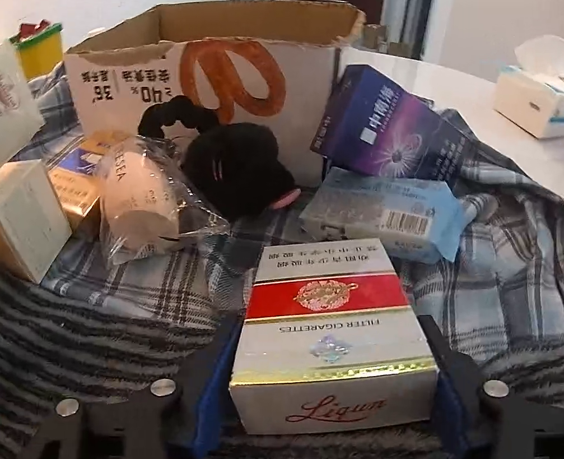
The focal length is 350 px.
(1) Find the distance between the spot at (407,8) and the camera.
Solution: 2369 mm.
(2) How far off is the cardboard box @ (214,65) from whoever took this picture?
Solution: 176 mm.
(3) What's the depth of the cigarette carton @ (332,323) in this frame?
Solution: 100 mm.
(4) The spot at (63,102) is it farther from camera than the spot at (39,163)? Answer yes or no.
Solution: Yes.
(5) Determine whether the spot at (83,150) or the spot at (357,174) is closer to the camera.
Solution: The spot at (357,174).
(6) For the spot at (454,406) and the spot at (517,235), which is farther from the camera?
Solution: The spot at (517,235).
(7) need distance the cigarette carton @ (332,323) to the cardboard box @ (214,65)
Solution: 152 mm.
